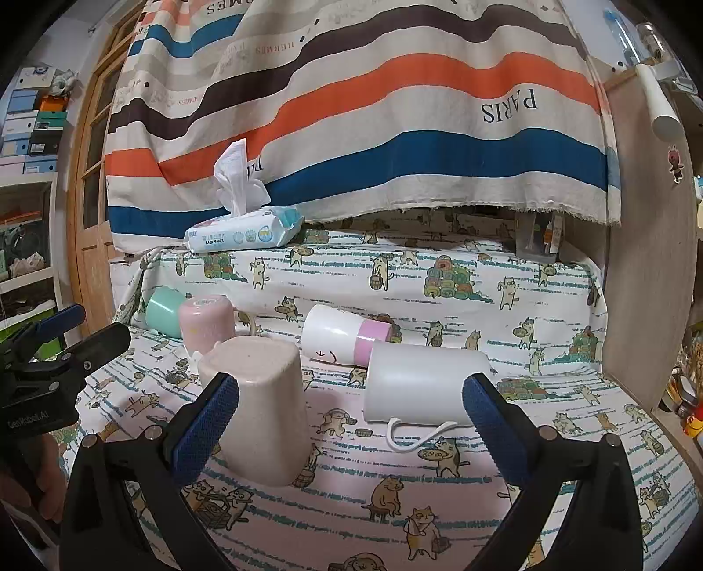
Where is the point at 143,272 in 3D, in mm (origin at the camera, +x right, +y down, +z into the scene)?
(-445, -52, 449)

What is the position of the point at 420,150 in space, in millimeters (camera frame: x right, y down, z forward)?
(93, -196, 318)

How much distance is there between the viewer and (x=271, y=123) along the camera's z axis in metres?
0.423

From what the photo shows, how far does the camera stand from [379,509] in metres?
0.148

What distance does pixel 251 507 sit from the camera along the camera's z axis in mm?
142

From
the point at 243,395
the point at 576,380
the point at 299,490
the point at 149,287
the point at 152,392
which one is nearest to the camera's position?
the point at 243,395

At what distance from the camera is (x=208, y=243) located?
42.2 centimetres

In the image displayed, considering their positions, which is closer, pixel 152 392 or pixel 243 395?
pixel 243 395

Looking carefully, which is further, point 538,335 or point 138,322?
point 138,322

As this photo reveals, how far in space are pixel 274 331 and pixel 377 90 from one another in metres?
0.436

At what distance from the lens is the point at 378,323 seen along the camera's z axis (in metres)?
0.339

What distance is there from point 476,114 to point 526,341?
1.219 feet

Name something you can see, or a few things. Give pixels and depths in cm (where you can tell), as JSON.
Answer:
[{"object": "pink cup", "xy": [205, 323], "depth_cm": 30.9}, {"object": "clear container", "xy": [538, 239]}, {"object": "white-and-pink cup", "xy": [345, 336], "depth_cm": 33.3}, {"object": "beige cup", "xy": [259, 409], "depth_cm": 14.8}, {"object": "mint cup", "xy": [163, 309], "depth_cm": 41.1}]

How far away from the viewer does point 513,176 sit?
32.3cm

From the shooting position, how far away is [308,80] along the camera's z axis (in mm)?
358

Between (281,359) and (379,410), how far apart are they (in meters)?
0.103

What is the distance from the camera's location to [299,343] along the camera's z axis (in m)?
0.424

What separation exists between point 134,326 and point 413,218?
66.3cm
